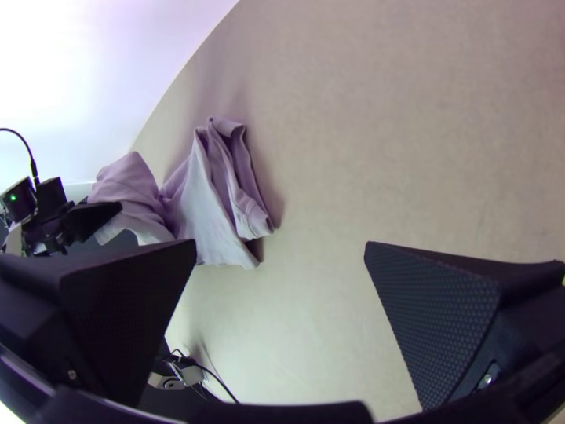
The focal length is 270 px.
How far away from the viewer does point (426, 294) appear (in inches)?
2.59

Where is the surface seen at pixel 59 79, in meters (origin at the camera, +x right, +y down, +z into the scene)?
(-0.429, -0.234, 0.333)

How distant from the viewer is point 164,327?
8.1 cm

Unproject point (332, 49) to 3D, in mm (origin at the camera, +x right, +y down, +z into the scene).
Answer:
(47, -148, 212)

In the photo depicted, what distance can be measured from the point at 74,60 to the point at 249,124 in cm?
35.7

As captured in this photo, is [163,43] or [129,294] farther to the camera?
[163,43]

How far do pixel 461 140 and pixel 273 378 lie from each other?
15.95 inches

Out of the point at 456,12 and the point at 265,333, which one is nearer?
the point at 456,12

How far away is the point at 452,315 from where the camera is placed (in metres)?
0.054

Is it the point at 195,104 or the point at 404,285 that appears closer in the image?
the point at 404,285

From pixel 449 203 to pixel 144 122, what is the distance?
713mm

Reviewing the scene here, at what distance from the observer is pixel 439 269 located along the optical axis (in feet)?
0.197

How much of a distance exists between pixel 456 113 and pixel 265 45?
225 millimetres

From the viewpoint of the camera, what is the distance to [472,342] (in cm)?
4.6

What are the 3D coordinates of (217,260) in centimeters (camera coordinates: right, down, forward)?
(-9.5, 7.3, 39.0)

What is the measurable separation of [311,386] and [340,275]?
7.37 inches

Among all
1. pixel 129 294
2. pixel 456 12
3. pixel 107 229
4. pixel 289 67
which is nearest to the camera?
pixel 129 294

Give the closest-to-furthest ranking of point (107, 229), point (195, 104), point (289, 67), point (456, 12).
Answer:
point (456, 12), point (289, 67), point (107, 229), point (195, 104)

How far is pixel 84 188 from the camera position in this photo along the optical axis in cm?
102.8

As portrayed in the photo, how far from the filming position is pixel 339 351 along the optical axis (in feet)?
0.876

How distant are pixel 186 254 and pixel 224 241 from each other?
26.3 cm

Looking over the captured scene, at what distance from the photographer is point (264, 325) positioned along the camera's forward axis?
0.359m

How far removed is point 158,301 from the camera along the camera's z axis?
78 mm
